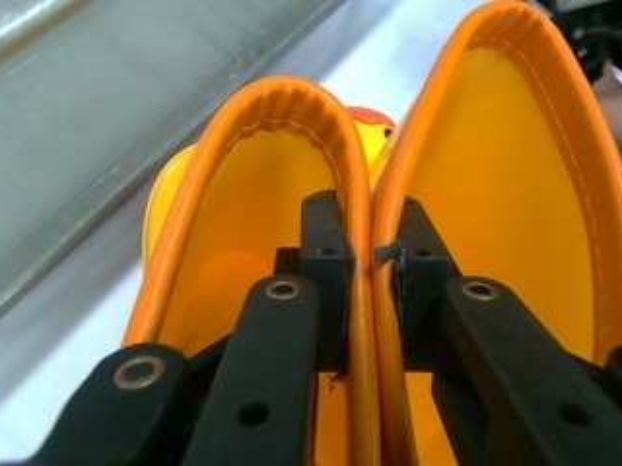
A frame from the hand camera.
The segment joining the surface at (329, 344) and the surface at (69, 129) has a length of 13.2 in.
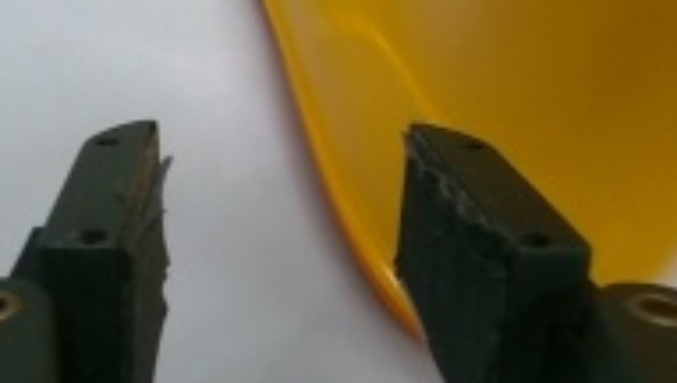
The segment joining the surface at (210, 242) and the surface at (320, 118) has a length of 1.6 in.
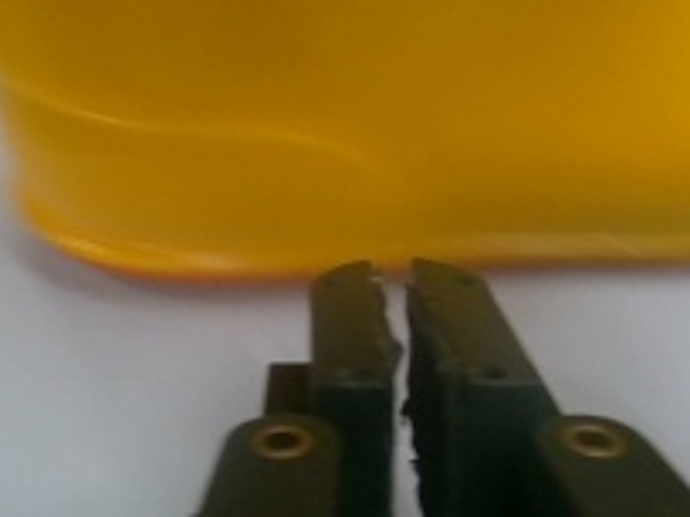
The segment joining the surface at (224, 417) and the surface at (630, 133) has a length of 3.5 in.
